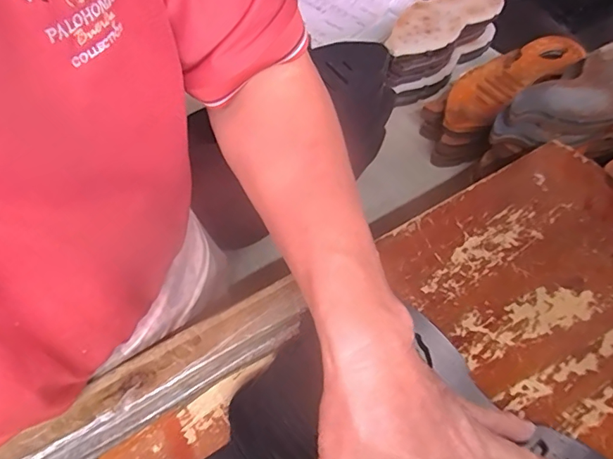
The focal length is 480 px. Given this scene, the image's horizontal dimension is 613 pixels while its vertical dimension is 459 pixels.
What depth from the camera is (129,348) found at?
1.202ft

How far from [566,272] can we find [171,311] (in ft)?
1.108

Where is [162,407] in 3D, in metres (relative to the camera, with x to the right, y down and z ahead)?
(-0.105, 0.130, 0.353)

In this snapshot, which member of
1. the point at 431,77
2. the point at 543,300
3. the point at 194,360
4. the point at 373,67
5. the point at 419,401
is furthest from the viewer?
the point at 431,77

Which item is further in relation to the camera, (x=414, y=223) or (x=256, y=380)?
(x=414, y=223)

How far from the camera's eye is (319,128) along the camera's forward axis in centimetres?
30.2

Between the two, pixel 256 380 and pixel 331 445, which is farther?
pixel 256 380

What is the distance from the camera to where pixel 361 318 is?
257 millimetres

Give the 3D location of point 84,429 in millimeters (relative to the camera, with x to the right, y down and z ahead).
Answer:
(-149, 135, 327)

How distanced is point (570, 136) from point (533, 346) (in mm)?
293

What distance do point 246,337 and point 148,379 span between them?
74 mm

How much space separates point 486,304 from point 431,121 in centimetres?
39.6

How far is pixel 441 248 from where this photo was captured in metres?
0.424

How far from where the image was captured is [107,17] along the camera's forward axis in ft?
0.677

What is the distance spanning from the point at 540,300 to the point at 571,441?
0.111 meters

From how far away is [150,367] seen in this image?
34.8 cm

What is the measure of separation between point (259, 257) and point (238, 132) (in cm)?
33.6

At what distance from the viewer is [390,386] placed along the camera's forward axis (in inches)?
9.78

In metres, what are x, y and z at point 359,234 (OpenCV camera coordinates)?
(0.033, 0.003, 0.290)

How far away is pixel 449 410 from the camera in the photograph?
262 mm

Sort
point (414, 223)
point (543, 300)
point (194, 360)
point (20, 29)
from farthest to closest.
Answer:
point (414, 223)
point (543, 300)
point (194, 360)
point (20, 29)

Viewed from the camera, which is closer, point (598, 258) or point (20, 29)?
point (20, 29)

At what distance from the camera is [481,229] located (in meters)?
0.432
